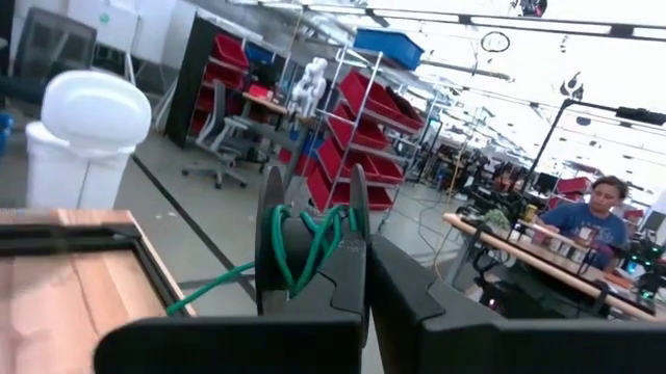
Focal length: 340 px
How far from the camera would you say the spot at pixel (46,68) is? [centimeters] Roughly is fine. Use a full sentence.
The range from the camera to the spot at pixel (46,68) is 285 centimeters.
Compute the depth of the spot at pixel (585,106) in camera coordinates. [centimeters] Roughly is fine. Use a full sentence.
The camera is separated from the spot at pixel (585,106) by 250 centimeters.
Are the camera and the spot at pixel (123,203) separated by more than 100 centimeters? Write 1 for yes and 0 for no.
1
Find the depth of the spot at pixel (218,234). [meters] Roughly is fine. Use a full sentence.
The spot at pixel (218,234) has a depth from the camera of 2.53 meters.
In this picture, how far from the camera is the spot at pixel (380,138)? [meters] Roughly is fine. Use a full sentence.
In camera coordinates, the spot at pixel (380,138) has a depth of 3.38 meters.
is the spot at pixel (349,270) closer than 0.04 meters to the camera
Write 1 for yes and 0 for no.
0
